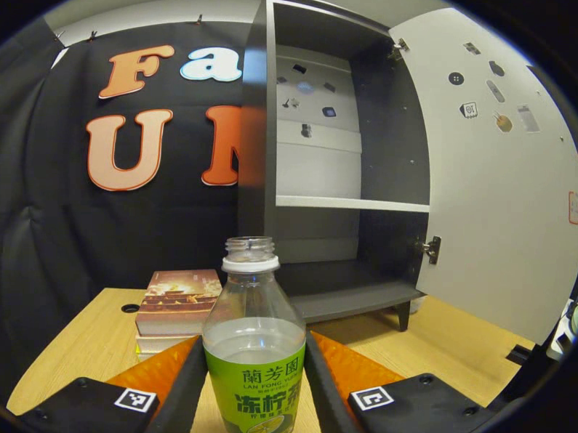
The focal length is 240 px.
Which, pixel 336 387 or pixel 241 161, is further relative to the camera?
pixel 241 161

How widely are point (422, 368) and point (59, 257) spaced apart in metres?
1.151

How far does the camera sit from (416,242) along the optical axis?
457mm

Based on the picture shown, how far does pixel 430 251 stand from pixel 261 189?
14.16 inches

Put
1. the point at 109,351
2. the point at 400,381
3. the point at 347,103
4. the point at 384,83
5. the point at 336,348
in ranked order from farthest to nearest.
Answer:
1. the point at 347,103
2. the point at 384,83
3. the point at 109,351
4. the point at 336,348
5. the point at 400,381

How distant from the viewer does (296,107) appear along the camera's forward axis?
611 millimetres

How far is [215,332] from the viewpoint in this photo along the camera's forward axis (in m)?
0.103

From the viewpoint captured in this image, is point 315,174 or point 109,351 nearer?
point 109,351

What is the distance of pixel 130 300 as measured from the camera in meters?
0.518

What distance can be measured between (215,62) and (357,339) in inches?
43.41

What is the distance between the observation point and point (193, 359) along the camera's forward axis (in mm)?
93

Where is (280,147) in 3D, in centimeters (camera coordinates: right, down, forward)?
(-1.8, -20.8, 59.1)

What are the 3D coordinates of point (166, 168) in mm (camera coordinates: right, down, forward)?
(-371, -175, 636)

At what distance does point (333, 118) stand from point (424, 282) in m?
0.561

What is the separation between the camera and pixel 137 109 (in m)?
0.589

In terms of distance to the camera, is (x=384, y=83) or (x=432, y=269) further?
(x=384, y=83)

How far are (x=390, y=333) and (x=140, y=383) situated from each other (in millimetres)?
550

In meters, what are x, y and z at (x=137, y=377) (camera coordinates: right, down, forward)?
(-0.066, 0.084, 0.064)

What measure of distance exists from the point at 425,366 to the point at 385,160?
0.562 meters

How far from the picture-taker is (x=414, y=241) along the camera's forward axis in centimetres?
46.5

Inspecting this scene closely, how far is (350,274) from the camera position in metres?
0.517

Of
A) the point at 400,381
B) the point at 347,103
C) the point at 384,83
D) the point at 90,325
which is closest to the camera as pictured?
the point at 400,381

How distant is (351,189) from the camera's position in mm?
670
